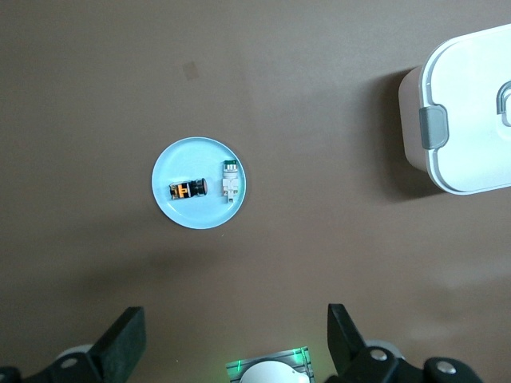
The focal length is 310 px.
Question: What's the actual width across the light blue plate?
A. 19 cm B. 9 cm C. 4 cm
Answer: A.

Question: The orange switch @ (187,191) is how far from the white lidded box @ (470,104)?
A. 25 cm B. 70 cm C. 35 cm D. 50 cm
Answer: D.

